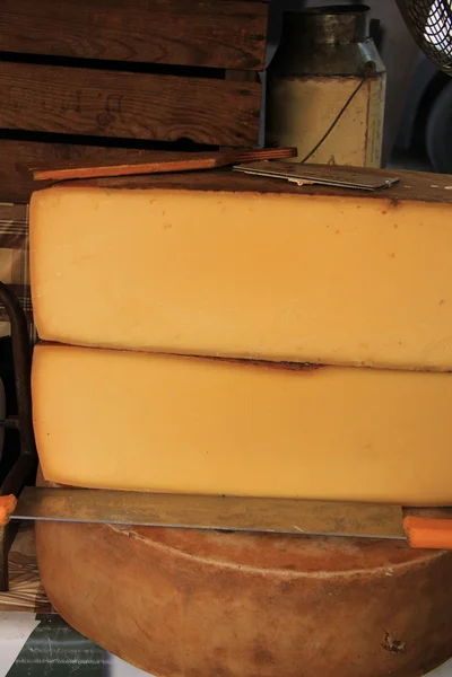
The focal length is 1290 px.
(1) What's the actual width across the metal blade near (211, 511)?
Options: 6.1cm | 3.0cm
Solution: 3.0cm
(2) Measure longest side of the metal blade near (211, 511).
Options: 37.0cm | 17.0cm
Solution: 37.0cm
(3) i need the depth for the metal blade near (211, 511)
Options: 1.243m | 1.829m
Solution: 1.243m
